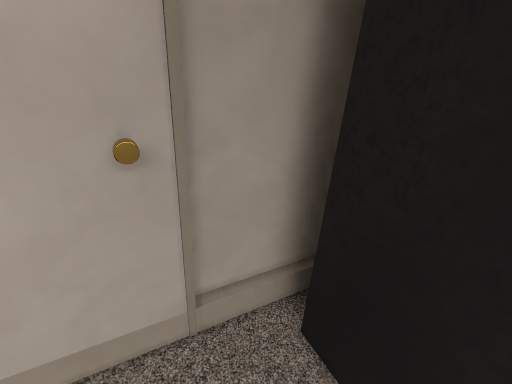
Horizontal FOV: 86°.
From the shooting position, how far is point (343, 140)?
98.8cm

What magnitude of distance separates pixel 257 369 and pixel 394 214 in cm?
98.1

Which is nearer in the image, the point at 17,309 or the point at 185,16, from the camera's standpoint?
the point at 185,16

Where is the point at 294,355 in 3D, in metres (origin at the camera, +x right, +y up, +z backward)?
(0.191, -0.811, -1.371)

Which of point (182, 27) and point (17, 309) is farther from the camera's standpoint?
point (17, 309)

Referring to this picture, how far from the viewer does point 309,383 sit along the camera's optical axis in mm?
1259

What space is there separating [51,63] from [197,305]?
1148 millimetres

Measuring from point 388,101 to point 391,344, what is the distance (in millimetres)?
806

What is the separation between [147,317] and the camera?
1.248 m

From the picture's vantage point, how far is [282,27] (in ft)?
3.450

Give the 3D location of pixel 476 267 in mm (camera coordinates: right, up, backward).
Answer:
(539, -185, -676)

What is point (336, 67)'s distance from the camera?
124.6cm

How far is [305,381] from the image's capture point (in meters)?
1.266

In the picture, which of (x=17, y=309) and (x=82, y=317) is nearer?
(x=17, y=309)

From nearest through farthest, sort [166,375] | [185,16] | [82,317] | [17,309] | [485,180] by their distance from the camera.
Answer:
[485,180]
[185,16]
[17,309]
[82,317]
[166,375]

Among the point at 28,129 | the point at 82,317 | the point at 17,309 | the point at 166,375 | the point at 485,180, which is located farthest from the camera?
the point at 166,375

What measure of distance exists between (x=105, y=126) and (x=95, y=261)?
0.504m

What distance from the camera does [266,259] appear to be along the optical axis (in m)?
1.585

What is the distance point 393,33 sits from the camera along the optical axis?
76.0 centimetres

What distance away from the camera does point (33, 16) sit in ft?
2.200

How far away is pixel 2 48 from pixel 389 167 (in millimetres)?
1069

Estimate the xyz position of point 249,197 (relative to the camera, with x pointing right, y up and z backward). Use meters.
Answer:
(-0.031, -0.026, -1.331)

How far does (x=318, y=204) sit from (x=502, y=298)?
3.255ft
